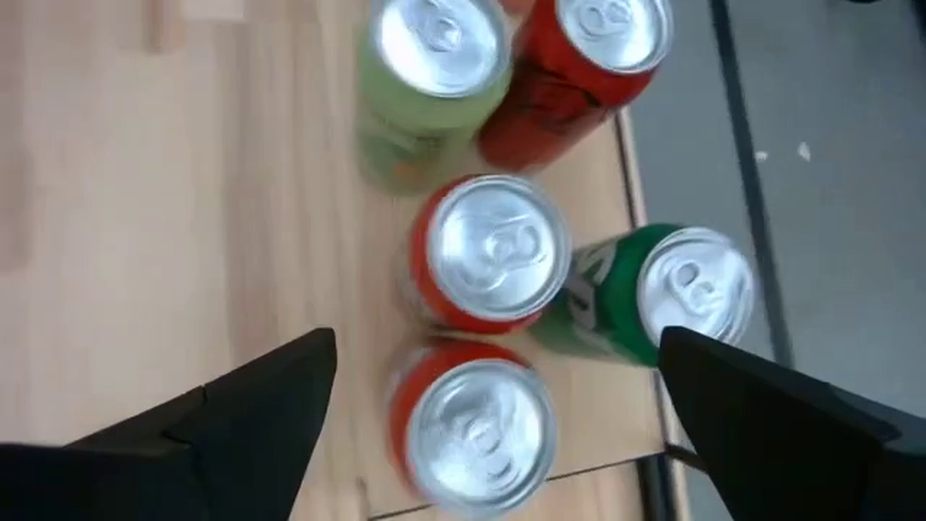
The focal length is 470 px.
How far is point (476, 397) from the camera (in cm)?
16.8
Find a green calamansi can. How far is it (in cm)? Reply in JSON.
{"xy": [436, 45], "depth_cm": 17.9}
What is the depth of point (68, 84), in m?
0.300
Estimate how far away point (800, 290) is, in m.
1.430
